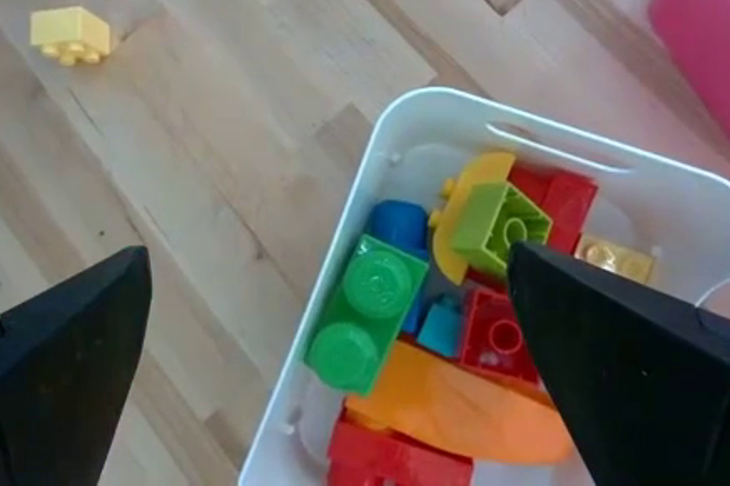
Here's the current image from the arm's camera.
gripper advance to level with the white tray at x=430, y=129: 16 centimeters
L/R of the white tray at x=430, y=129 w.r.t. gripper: right
